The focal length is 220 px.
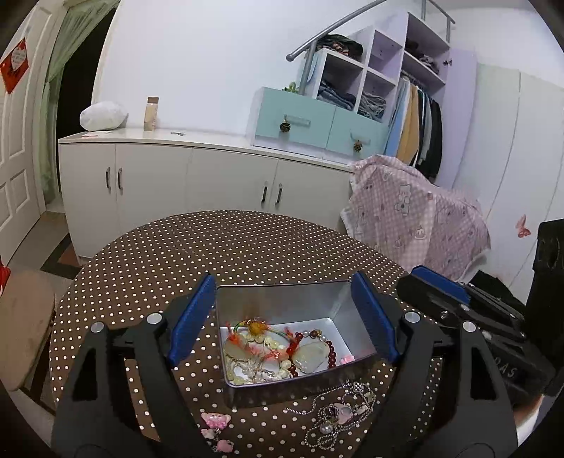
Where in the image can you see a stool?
(25, 324)

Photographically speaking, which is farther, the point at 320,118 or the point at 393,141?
the point at 393,141

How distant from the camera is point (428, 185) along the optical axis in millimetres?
864

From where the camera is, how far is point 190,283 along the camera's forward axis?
9.77 inches

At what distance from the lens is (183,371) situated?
14.4 cm

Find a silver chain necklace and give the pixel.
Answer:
[338, 412]

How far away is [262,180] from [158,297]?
790 millimetres

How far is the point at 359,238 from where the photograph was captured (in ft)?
3.57

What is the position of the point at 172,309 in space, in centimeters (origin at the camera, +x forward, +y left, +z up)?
(7.7, 4.6, -3.8)

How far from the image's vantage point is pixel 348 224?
112.2cm

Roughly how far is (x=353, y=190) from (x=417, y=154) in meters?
0.52

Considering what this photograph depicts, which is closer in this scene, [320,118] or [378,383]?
[378,383]

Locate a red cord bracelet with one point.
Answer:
[257, 328]

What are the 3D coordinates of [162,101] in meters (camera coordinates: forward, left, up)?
(1.039, 0.738, 0.705)

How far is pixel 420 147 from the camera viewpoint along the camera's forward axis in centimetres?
111.0

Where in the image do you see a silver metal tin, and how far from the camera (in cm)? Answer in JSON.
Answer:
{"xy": [282, 299], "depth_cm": 20.4}

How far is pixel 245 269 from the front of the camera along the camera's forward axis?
301 millimetres

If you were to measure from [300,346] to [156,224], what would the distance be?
30.7 centimetres

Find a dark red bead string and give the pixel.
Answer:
(332, 353)

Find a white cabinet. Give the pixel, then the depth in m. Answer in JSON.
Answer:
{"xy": [197, 176], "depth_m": 0.872}

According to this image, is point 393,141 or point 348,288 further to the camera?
point 393,141

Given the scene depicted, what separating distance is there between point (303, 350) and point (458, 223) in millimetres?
980

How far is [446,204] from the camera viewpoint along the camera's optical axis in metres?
0.70
